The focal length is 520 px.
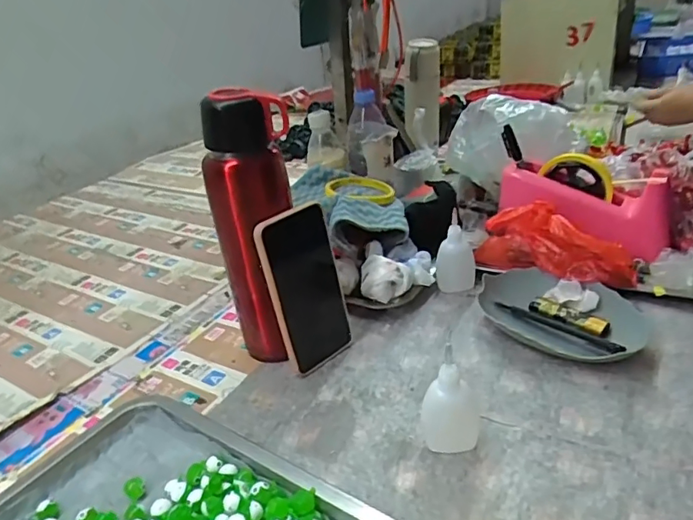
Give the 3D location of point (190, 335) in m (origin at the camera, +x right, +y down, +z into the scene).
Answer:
(-0.182, 0.088, 0.606)

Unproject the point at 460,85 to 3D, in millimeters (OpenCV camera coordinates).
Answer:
(362, -557, 1656)

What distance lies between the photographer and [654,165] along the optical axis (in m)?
0.626

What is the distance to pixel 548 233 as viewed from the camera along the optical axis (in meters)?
0.567

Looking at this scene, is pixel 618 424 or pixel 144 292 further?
pixel 144 292

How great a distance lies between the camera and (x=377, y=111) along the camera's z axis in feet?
2.516

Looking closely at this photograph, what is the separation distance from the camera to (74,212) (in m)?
0.983

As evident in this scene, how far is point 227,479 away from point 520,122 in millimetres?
513

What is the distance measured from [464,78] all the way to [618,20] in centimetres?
56.1

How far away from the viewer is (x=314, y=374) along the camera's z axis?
516 mm

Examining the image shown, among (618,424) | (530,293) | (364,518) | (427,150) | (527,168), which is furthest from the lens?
(427,150)

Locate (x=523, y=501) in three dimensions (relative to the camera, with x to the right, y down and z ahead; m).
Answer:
(0.126, 0.172, 0.370)

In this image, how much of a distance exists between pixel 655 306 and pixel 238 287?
1.400 ft

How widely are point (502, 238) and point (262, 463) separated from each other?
1.215 feet

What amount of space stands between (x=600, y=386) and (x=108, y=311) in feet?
1.880

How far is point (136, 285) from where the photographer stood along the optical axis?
28.43 inches

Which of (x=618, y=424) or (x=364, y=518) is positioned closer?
(x=364, y=518)

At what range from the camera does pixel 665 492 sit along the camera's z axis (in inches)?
14.29

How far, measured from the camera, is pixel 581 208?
62.1 centimetres

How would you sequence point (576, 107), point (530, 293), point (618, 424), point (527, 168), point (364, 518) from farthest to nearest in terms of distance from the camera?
1. point (576, 107)
2. point (527, 168)
3. point (530, 293)
4. point (618, 424)
5. point (364, 518)

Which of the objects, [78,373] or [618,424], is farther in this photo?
[78,373]

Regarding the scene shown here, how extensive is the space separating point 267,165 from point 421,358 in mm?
239

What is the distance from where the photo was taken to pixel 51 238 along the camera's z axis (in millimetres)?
892
